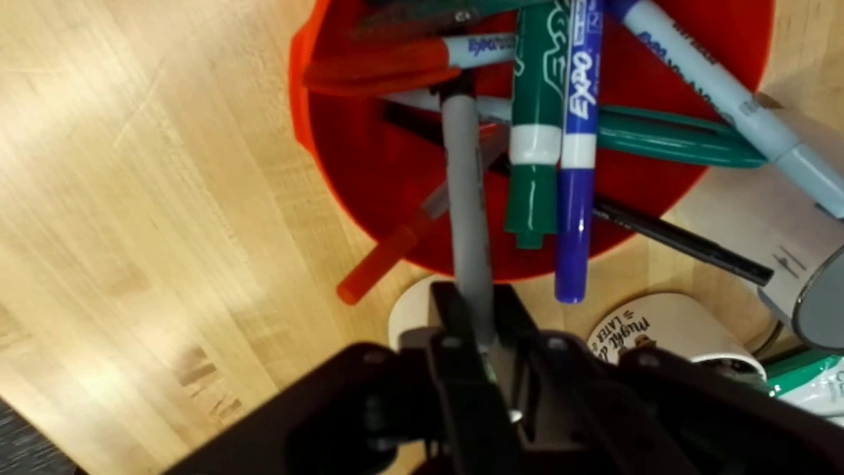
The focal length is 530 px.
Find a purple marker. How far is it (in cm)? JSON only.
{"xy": [580, 118], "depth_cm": 15.7}
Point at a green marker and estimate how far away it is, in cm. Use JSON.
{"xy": [539, 53], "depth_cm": 15.8}
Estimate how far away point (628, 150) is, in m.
0.173
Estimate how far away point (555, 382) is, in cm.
11.2
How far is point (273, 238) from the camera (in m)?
0.285
